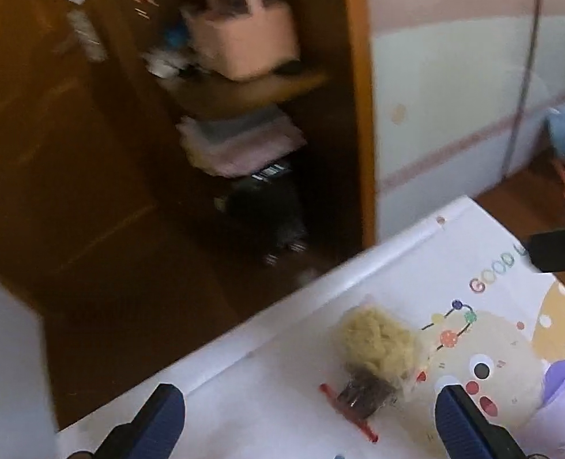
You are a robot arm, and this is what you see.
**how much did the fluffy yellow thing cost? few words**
Can't tell from the photo.

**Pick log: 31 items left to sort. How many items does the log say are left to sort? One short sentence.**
The log says 31 items are left to sort.

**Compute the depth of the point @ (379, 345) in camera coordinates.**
32.5 cm.

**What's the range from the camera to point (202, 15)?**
76.8 cm.

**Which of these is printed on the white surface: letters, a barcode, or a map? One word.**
Letters

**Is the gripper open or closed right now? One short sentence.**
The gripper is open, with its dark fingers spread apart.

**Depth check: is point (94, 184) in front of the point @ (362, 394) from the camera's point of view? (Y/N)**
N.

